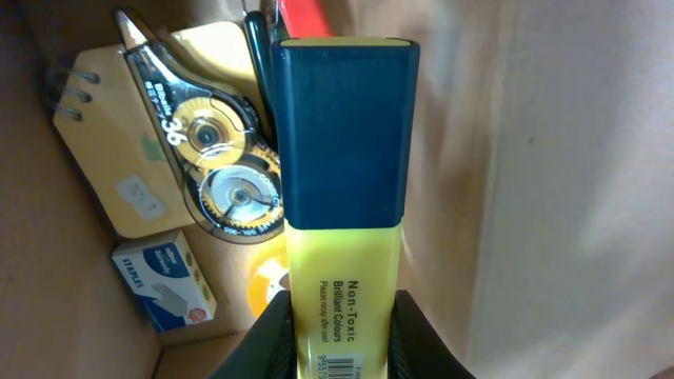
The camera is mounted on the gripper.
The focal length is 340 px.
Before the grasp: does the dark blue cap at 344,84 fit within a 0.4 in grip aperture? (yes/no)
No.
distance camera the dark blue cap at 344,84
Estimated at 5.7 cm.
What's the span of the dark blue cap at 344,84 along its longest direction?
It's about 3.4 cm long.
